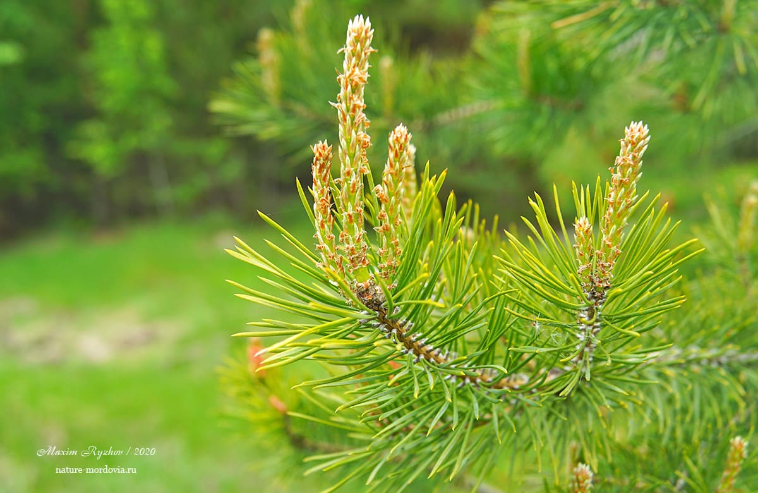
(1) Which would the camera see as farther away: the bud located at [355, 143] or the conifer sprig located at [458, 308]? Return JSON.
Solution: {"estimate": "conifer sprig"}
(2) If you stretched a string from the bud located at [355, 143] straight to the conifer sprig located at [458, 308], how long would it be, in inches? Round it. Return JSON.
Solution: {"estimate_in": 3}
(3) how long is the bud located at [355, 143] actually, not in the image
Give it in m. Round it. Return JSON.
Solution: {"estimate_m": 0.09}
